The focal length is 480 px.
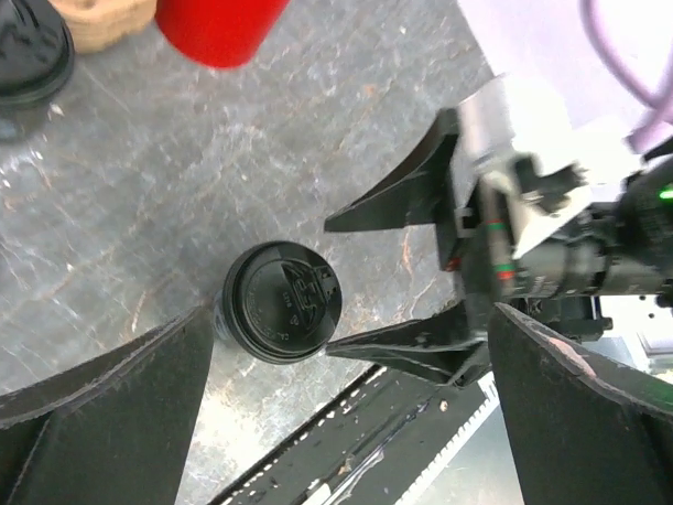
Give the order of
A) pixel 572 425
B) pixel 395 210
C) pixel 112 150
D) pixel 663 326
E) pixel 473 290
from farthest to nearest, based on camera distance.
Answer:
pixel 663 326 > pixel 112 150 > pixel 395 210 > pixel 473 290 > pixel 572 425

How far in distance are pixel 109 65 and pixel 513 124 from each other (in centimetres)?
37.0

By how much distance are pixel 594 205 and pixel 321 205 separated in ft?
0.942

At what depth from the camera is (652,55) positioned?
0.600 m

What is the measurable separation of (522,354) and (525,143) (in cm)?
9.9

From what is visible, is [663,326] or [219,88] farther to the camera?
[663,326]

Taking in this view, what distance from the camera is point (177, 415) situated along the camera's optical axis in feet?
0.394

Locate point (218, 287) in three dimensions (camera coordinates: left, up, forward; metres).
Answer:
(0.103, -0.031, 0.422)

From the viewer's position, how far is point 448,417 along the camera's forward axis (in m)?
0.518

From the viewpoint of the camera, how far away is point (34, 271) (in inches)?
13.93

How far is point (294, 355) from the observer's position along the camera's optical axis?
33.6 cm

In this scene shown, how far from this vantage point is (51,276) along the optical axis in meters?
0.359

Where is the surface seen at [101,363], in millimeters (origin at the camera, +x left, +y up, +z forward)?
(49, -23, 100)

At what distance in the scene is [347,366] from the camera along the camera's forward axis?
470mm

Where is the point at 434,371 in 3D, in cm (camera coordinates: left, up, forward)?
(-5.8, -7.0, 27.7)

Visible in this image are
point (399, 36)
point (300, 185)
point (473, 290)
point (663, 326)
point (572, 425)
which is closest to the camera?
point (572, 425)

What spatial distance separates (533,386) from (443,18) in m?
0.700

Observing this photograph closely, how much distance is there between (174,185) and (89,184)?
0.066 meters

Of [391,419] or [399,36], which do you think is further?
[399,36]

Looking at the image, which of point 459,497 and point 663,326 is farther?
point 663,326

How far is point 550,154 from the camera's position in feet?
0.594

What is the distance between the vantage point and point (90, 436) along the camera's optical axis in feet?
0.267

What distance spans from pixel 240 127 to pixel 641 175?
0.356 metres
